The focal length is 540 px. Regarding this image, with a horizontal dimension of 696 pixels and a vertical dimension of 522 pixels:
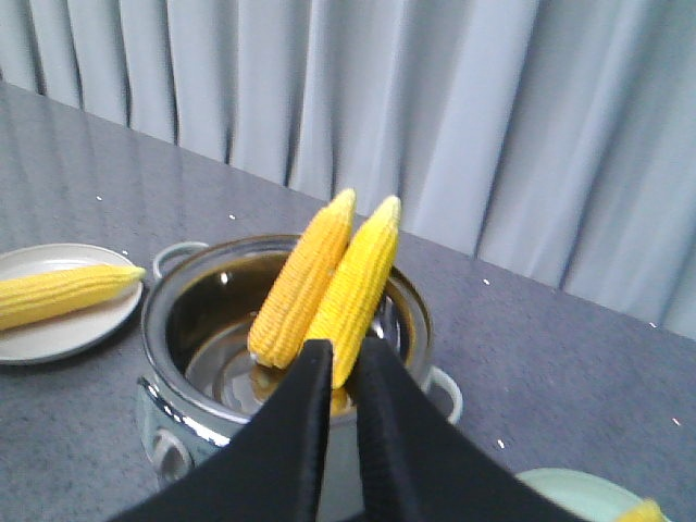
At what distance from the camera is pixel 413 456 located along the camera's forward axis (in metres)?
0.071

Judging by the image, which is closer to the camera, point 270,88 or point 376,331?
point 376,331

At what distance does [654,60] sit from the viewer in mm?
598

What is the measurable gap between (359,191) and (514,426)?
451 mm

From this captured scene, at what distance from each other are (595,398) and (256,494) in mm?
609

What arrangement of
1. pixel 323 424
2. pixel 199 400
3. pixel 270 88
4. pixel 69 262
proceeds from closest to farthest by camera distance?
pixel 323 424, pixel 199 400, pixel 69 262, pixel 270 88

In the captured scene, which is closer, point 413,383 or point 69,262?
point 413,383

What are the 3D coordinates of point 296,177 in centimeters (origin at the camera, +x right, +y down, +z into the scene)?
(-8.3, -11.8, 91.5)

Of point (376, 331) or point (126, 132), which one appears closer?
point (376, 331)

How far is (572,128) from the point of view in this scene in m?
0.676

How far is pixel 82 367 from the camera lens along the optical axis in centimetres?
55.0

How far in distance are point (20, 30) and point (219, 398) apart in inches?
39.68

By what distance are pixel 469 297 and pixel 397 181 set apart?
21.3 cm

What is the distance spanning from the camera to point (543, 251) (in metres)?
0.746

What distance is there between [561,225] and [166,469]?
56.1cm

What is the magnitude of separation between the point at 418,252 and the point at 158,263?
0.407 meters

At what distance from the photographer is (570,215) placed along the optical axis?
70.0 centimetres

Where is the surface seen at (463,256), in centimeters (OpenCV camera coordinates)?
(17.9, 1.4, 80.5)

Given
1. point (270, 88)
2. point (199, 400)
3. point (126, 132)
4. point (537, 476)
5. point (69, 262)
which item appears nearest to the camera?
point (199, 400)

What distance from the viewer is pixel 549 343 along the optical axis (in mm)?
656

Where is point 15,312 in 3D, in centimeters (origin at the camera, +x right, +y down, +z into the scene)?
(-33.7, 6.7, 55.6)

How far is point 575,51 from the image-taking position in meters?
0.639

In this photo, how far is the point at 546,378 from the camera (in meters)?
0.604
